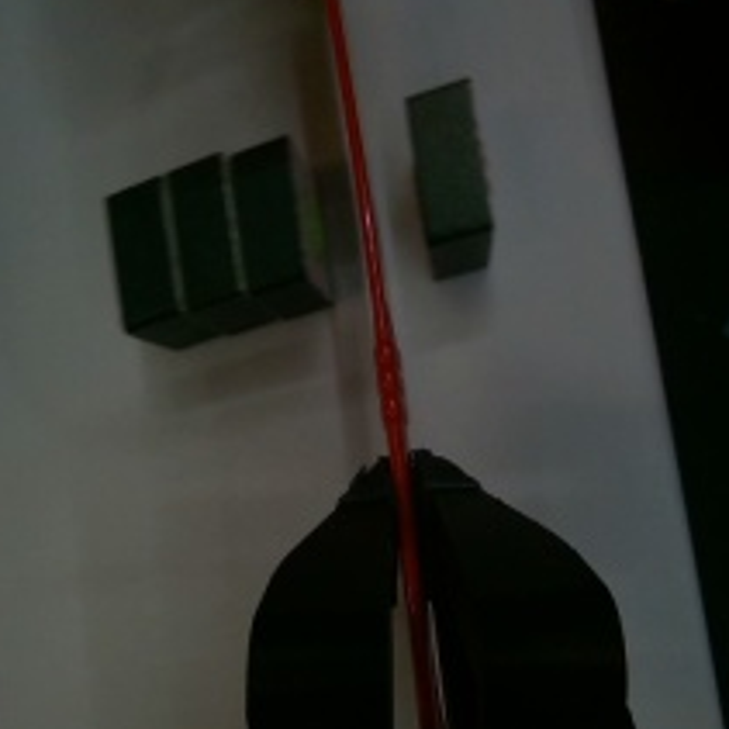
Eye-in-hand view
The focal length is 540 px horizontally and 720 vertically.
Query: Which object lies further away from the lens, the single block at (457, 177) or the point at (551, 32)?
Result: the point at (551, 32)
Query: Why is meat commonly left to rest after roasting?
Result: Resting allows the meat to retain more of its juices when it is carved.
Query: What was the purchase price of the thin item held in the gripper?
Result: The photo cannot show that.
Query: Tell me if the point at (706, 571) is nearer to the camera than 100 millimetres.
Result: no
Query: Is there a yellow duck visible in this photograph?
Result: No, there is no yellow duck in view.
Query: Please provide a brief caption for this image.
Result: A black gripper holds a thin red object above a pale surface with dark rectangular blocks.
Query: What's the camera depth reading for the point at (495, 184)? Say it as you would aloud.
Result: one hundred ninety-five millimetres
Query: When you look at this picture and think about how far things are from the camera, which would you say is nearer, the point at (67, 354) or the point at (654, 316)?
Result: the point at (654, 316)
